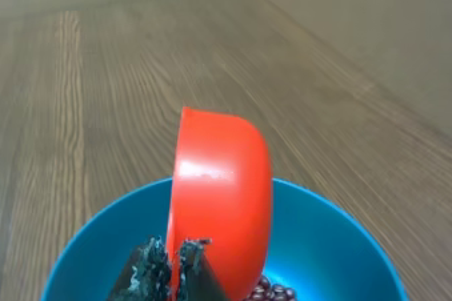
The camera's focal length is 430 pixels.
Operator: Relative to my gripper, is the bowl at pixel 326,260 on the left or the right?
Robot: right
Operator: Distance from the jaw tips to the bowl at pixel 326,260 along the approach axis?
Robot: 116mm
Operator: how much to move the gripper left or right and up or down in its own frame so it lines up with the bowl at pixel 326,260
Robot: right 83mm / down 109mm
